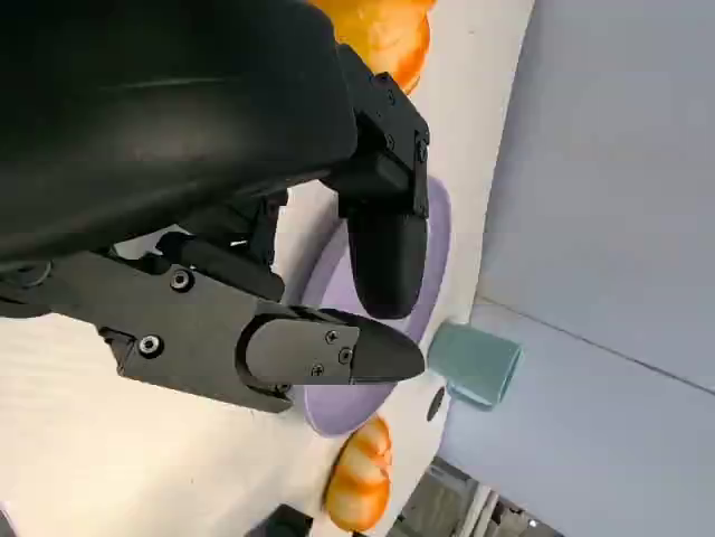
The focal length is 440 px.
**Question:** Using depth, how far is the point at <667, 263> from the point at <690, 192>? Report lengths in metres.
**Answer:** 0.080

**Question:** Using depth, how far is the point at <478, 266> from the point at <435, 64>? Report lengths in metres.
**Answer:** 0.348

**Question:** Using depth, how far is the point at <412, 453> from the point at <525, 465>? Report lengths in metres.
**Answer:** 0.201

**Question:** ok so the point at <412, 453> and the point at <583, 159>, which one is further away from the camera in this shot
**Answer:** point at <412, 453>

